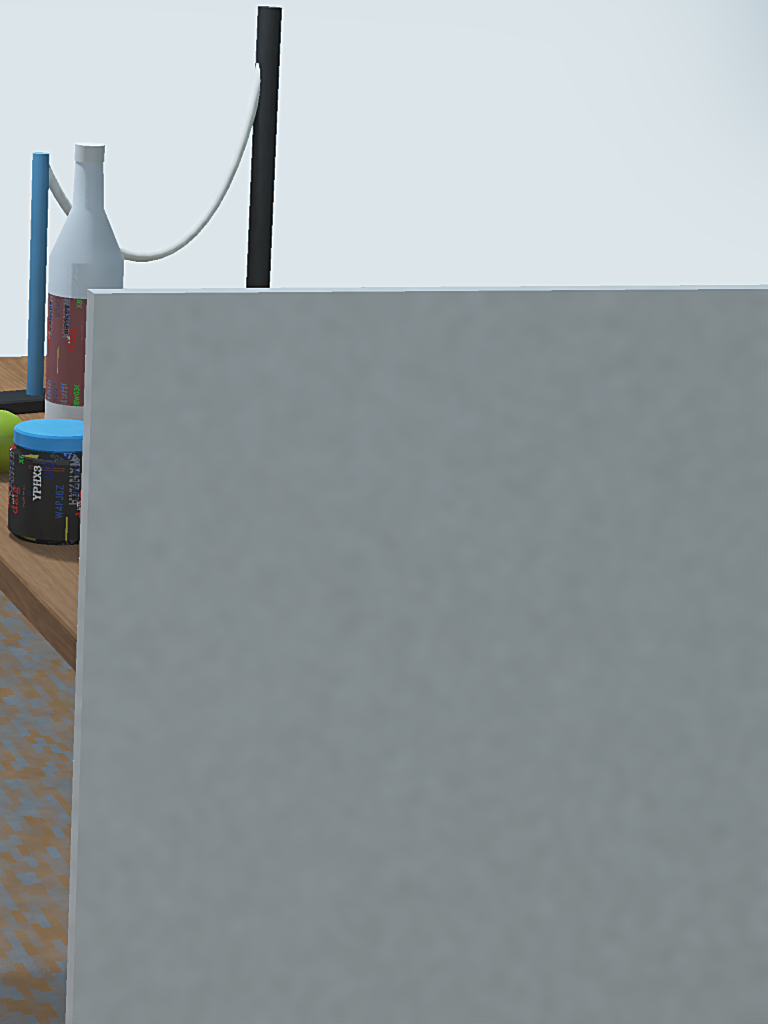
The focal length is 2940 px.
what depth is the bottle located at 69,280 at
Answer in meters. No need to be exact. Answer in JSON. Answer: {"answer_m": 2.9}
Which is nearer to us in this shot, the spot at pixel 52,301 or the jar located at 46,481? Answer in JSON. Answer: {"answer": "jar located at 46,481"}
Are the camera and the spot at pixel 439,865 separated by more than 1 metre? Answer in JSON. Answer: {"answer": true}
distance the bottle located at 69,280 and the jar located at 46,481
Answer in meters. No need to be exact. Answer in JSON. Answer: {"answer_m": 0.4}
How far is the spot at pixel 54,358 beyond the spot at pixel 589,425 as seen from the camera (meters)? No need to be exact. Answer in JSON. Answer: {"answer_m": 0.6}
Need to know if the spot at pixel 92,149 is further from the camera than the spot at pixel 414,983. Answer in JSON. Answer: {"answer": true}
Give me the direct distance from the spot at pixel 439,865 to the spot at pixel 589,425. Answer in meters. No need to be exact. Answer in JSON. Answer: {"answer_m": 0.4}
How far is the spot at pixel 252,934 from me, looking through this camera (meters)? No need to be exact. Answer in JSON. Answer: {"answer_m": 2.3}
